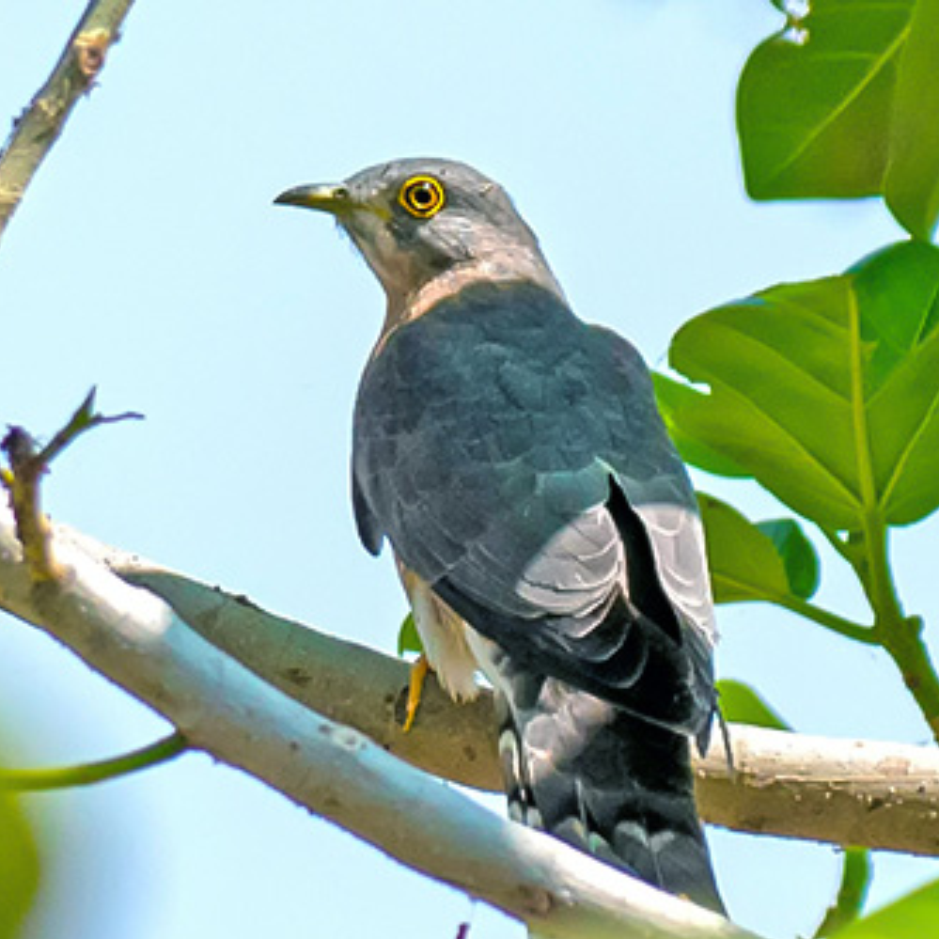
I'm curious how wide the gray bird is. -> 0.102 meters
